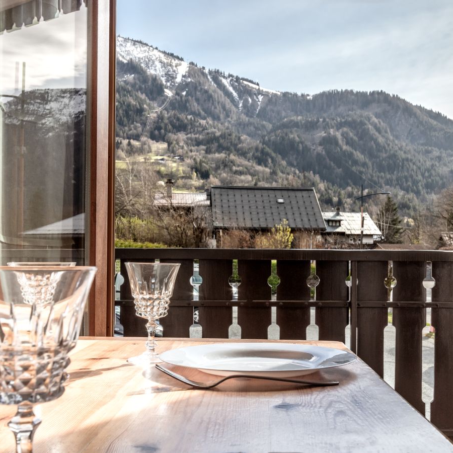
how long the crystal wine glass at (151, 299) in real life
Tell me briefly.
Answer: My estimate is 0.146 metres.
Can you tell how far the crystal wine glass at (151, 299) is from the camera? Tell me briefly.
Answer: 1.023 metres or so.
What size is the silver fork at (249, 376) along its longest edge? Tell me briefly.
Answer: around 0.222 metres
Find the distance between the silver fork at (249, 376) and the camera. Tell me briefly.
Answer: 0.876 metres or so.
